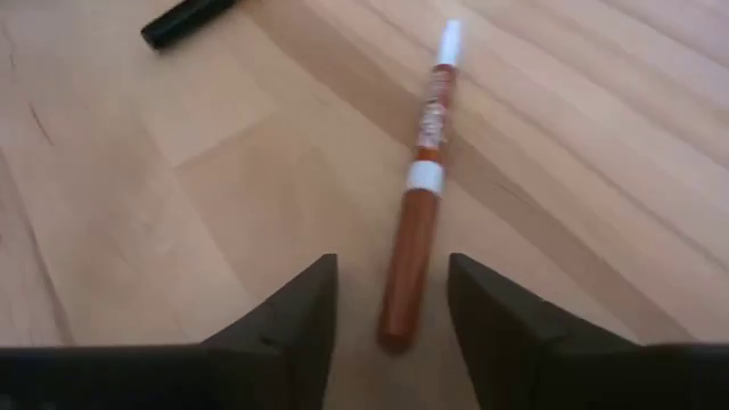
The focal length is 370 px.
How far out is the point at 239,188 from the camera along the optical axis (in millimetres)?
129

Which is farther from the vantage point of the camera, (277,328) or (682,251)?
(682,251)

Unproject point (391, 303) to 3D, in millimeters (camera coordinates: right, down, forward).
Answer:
(8, 27, 105)

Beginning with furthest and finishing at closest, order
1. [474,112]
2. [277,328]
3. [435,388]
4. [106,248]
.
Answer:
[474,112] > [106,248] > [435,388] > [277,328]

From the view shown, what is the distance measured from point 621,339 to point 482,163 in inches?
3.13

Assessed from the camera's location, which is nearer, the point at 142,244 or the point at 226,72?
the point at 142,244

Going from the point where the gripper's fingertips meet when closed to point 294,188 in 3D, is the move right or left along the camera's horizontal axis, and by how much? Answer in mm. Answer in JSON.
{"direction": "left", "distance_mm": 34}

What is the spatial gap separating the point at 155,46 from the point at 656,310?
0.21 metres

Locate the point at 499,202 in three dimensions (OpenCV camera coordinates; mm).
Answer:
(47, -2, 125)

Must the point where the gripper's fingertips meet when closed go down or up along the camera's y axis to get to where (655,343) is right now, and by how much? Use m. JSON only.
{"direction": "down", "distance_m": 0.020}

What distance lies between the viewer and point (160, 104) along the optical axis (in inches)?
5.84

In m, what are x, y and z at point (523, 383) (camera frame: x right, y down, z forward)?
(0.030, 0.032, 0.068)

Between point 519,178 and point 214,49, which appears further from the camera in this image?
point 214,49

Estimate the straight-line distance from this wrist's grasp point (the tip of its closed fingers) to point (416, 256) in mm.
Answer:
7

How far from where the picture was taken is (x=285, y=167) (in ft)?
0.43

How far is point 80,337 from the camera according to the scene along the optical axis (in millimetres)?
106

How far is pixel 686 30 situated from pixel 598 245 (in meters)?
0.12

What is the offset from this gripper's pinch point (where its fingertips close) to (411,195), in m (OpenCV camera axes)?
(0.006, -0.022, 0.009)

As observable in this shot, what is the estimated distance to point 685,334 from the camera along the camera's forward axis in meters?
0.10

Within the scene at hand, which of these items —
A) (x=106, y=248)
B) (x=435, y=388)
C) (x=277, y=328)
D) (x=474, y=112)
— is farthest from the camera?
(x=474, y=112)

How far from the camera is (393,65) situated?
0.16 metres

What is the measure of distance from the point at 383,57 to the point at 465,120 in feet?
0.15

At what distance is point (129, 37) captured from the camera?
0.17m

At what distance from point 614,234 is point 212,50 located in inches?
6.79

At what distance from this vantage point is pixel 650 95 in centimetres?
14.7

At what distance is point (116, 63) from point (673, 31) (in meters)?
0.25

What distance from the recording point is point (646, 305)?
107 millimetres
